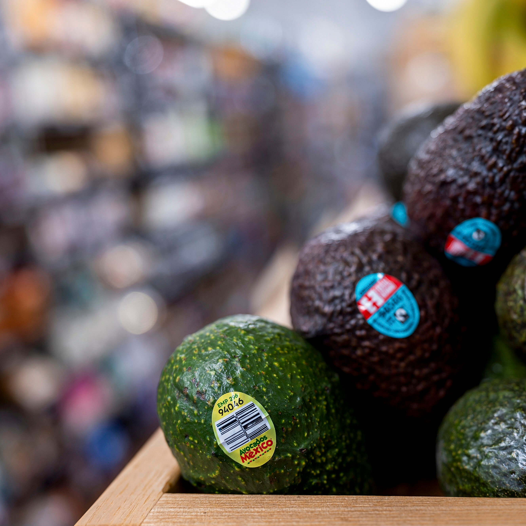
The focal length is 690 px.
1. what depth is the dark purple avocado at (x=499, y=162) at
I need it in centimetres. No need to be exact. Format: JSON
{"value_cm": 26}
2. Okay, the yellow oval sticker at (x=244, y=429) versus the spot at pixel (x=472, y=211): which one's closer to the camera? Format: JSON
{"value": "yellow oval sticker at (x=244, y=429)"}
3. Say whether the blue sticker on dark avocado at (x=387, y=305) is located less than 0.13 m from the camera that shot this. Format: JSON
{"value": false}
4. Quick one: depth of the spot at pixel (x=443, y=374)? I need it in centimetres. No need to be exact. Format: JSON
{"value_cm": 27}
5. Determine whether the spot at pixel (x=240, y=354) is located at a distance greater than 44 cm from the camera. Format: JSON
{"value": false}
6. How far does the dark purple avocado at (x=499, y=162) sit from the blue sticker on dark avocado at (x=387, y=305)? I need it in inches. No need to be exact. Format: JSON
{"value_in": 3}
